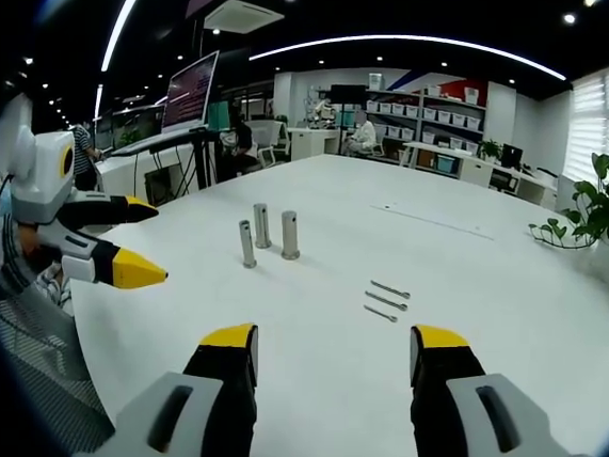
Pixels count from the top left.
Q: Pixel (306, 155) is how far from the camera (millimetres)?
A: 3467 millimetres
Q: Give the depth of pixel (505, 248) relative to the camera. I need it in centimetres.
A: 32.1 centimetres
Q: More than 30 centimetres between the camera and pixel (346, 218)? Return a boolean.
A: true
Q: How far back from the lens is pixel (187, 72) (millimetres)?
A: 576 millimetres
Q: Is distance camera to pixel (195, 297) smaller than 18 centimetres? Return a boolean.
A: false
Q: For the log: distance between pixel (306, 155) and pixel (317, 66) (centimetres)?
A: 355.7 centimetres
